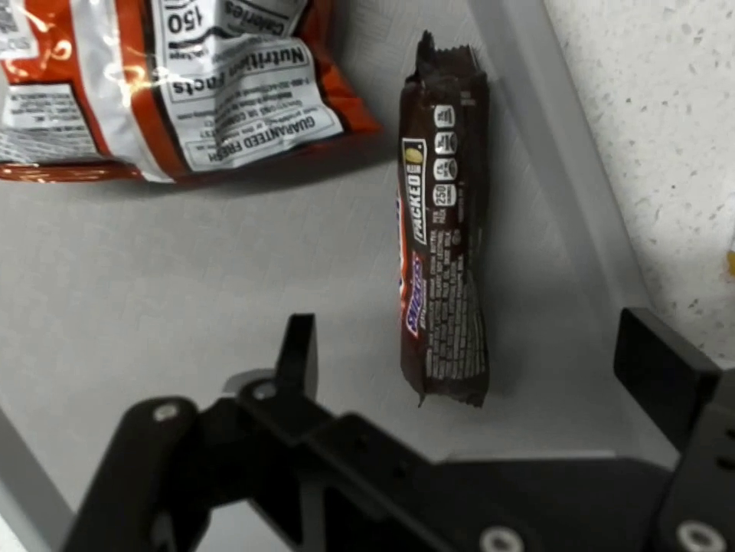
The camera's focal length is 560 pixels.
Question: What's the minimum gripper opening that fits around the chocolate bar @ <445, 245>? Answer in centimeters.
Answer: 3.2 cm wide.

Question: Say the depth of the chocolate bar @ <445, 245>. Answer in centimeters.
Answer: I'd estimate 19.2 cm.

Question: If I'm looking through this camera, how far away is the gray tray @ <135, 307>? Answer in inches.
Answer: It's 9.7 in away.

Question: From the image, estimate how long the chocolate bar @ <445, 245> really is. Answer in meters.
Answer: Approximately 0.128 m.

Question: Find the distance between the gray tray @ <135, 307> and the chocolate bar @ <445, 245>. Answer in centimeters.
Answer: Approximately 14.1 cm.

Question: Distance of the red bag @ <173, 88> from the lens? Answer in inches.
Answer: Roughly 6.4 in.

